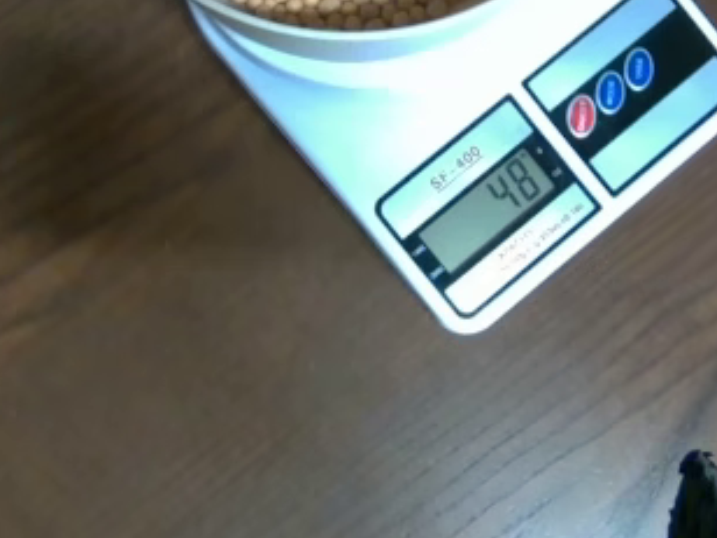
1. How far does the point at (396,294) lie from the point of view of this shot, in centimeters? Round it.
Approximately 30 cm.
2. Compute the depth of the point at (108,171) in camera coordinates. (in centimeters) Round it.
Looks like 30 cm.
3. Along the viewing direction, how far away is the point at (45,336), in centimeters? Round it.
Looks like 30 cm.
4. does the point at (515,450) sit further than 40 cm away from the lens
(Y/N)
N
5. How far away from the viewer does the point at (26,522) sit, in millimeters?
It's about 289 mm away.
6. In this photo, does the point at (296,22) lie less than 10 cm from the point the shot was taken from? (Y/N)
N
